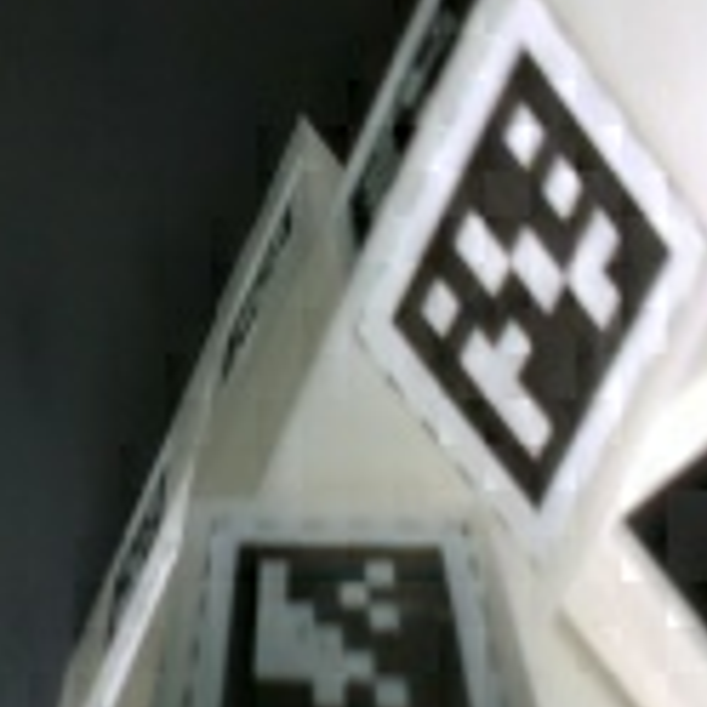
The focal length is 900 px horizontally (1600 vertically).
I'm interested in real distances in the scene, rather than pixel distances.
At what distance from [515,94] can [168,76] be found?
0.11 m

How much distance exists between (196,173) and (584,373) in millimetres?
112

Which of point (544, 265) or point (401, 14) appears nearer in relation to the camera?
point (544, 265)

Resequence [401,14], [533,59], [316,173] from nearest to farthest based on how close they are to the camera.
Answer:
[533,59] < [316,173] < [401,14]

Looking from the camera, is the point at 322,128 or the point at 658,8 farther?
the point at 322,128

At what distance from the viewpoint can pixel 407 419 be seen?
98 mm

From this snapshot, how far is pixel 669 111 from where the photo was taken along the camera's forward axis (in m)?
0.09

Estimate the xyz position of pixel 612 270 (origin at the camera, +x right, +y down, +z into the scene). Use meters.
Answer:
(0.027, -0.005, 0.096)

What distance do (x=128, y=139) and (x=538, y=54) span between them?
0.12 meters

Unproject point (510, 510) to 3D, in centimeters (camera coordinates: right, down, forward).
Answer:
(1.7, 1.0, 10.0)

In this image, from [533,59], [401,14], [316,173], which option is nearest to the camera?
[533,59]

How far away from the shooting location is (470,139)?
0.305 feet

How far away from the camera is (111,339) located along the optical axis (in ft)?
0.64

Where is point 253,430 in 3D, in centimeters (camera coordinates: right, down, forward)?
(-1.3, 0.6, 11.3)

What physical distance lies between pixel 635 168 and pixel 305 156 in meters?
0.09

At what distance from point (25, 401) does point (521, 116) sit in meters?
0.14

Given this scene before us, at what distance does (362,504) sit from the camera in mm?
99

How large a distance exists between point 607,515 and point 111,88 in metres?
0.12

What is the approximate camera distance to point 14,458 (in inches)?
7.83

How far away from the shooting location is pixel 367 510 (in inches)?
3.91

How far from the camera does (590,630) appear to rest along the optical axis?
11.3 centimetres

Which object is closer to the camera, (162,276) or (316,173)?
(316,173)

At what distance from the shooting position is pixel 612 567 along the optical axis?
0.11m
